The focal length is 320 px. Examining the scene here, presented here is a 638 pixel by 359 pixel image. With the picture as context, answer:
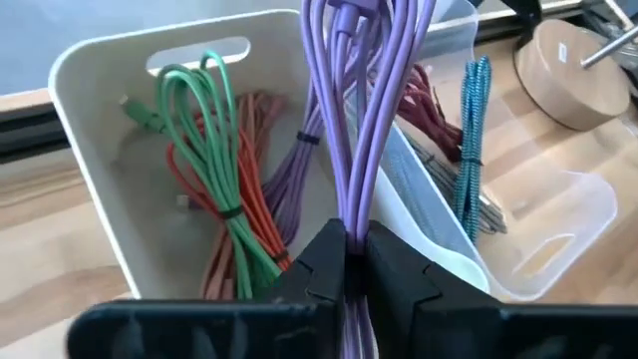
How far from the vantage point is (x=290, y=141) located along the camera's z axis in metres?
0.238

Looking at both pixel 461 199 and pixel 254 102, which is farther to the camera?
pixel 461 199

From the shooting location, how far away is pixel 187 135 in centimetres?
16.6

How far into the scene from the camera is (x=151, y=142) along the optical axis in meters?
0.209

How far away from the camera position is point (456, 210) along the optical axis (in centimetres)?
24.7

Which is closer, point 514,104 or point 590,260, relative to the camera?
point 590,260

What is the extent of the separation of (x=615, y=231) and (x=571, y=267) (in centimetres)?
9.1

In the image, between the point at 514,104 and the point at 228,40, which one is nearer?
the point at 228,40

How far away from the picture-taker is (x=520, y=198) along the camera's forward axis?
1.025 ft

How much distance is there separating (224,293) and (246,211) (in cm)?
4.5

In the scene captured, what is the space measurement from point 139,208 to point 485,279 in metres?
0.198

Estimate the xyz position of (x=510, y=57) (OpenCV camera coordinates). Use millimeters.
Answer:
(238, -157, 401)

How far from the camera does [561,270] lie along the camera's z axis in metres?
0.290

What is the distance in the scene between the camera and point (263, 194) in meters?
0.195

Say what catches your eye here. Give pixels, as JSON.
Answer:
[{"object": "white bin", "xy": [119, 189]}, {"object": "clear bin", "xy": [539, 248]}, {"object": "bundled purple USB cable", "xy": [361, 119]}]

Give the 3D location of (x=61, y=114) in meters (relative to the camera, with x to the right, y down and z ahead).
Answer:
(-0.102, -0.027, 0.125)

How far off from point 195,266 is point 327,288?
152 millimetres

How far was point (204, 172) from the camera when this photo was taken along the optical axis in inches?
6.50
